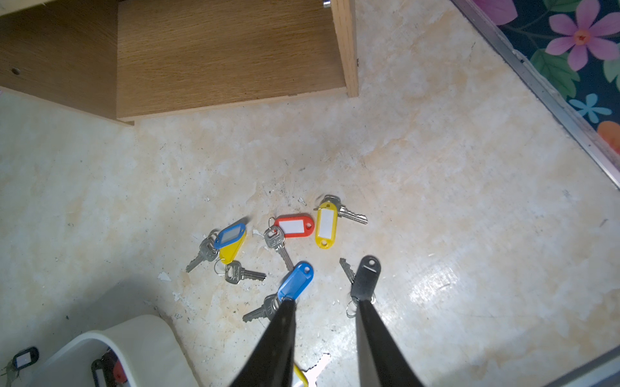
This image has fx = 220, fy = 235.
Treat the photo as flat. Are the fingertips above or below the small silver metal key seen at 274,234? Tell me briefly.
The fingertips appear below the small silver metal key seen at 274,234 in the photo.
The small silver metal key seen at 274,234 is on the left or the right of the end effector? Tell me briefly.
That's left.
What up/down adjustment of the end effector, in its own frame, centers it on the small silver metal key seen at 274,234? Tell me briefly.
Shift 2.7 inches down.
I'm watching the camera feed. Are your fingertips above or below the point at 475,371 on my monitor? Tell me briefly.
The fingertips appear above the point at 475,371 in the 2D image.
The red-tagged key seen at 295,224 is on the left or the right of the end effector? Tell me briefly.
That's left.
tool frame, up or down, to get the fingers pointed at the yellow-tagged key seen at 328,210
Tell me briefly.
Shift down.
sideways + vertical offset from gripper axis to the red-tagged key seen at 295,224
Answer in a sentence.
It's 1.0 inches left and 2.2 inches down in the gripper's frame.
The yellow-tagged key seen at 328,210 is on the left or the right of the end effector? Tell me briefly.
That's right.
